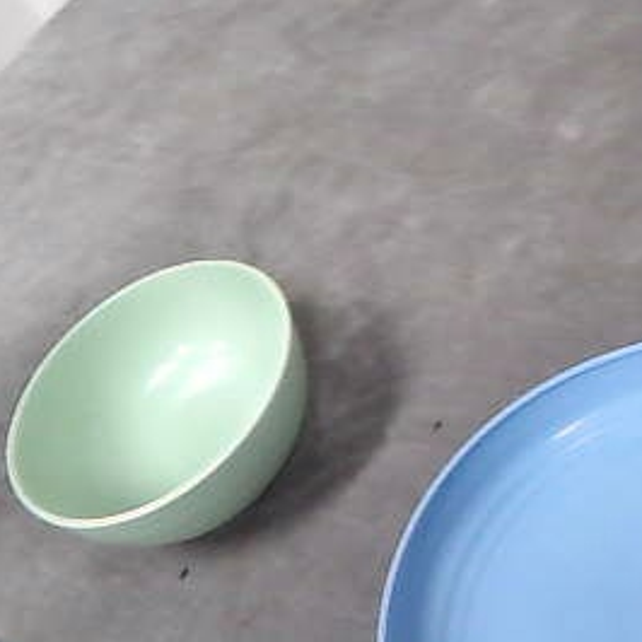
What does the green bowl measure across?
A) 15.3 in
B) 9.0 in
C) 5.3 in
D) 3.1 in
C
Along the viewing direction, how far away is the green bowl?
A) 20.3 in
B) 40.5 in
A
